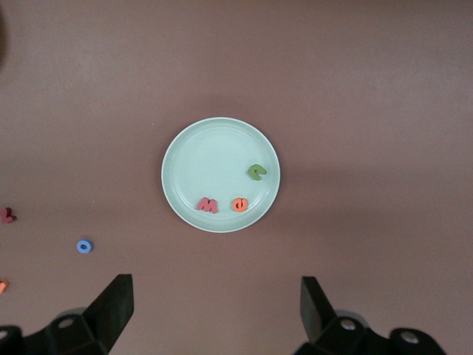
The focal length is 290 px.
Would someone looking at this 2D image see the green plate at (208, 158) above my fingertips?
yes

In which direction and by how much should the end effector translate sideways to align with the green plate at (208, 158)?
0.038 metres left

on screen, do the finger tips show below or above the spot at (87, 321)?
above

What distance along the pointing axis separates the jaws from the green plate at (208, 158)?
around 0.335 metres

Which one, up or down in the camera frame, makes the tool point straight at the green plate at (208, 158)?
up

